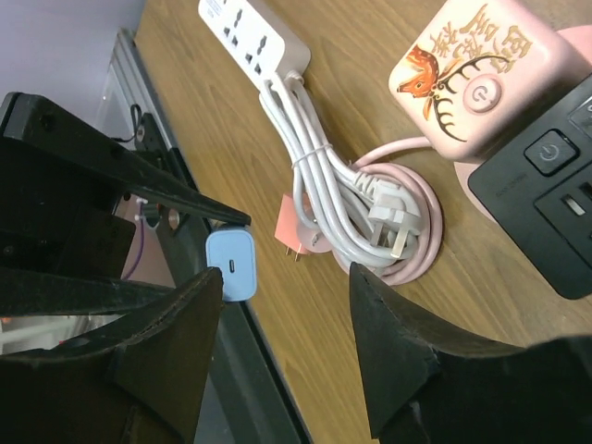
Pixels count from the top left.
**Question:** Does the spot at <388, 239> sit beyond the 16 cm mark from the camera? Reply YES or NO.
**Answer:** YES

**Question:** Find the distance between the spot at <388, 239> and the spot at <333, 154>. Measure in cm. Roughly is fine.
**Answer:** 7 cm

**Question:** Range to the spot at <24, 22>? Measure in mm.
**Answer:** 559 mm

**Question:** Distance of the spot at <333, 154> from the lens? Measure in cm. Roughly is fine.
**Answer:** 26 cm

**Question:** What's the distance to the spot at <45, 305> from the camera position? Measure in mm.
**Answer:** 163 mm

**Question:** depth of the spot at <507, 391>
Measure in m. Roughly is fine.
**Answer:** 0.04 m

